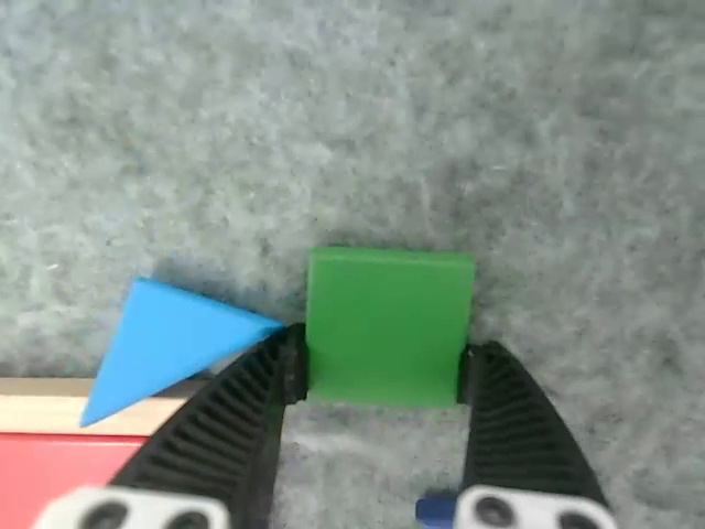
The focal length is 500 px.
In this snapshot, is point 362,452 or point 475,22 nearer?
point 475,22

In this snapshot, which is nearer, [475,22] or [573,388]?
[475,22]

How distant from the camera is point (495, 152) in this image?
10.6cm

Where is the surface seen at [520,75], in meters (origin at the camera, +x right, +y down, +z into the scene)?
(0.032, -0.039, 0.102)

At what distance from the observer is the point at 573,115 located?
0.340 ft

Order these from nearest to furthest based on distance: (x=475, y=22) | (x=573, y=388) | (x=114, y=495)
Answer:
(x=114, y=495) → (x=475, y=22) → (x=573, y=388)

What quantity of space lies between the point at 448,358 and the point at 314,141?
0.06 meters

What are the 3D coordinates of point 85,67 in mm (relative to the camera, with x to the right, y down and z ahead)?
(-57, -41, 103)

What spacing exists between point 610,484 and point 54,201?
0.493 ft

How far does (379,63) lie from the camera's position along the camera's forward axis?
0.10m

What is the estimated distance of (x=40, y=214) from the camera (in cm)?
11.2

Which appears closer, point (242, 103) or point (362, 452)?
point (242, 103)

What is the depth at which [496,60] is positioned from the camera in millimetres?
101

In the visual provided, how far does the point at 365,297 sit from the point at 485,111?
0.05 metres

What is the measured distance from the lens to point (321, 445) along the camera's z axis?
0.13 meters

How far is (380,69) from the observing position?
0.335 ft

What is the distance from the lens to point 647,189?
0.11m

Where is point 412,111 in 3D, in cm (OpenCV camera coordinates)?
(1.0, -3.2, 10.4)

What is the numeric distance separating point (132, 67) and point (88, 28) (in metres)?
0.01

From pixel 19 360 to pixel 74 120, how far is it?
6.1cm

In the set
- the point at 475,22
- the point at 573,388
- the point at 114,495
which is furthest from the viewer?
the point at 573,388

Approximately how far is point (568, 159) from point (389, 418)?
73 millimetres

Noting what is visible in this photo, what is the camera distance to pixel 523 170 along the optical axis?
0.11m
